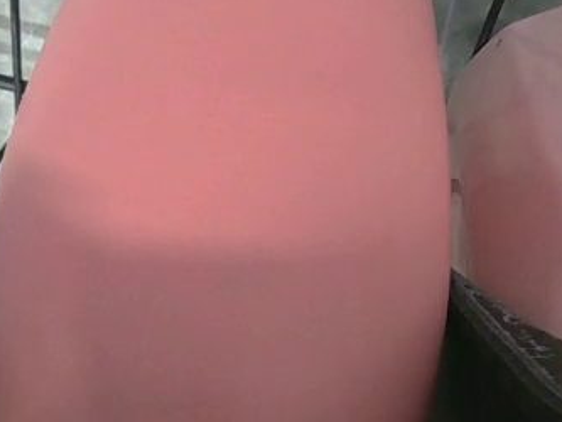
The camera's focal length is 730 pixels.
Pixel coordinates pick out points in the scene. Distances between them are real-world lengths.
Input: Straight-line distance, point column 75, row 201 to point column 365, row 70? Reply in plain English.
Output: Point column 75, row 201 and point column 365, row 70 sit about 4.6 centimeters from each other.
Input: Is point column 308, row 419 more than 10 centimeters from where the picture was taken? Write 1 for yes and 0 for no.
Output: 0
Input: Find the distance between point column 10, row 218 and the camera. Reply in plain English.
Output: From where the picture was taken, point column 10, row 218 is about 9.5 centimeters away.
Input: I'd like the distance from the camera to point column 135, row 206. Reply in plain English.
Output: From the viewpoint of this photo, point column 135, row 206 is 8.9 centimeters away.
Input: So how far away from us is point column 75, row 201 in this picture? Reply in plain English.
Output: Point column 75, row 201 appears at a camera distance of 9.1 centimeters.
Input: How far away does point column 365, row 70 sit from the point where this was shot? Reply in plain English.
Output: Point column 365, row 70 sits 10.7 centimeters from the camera.
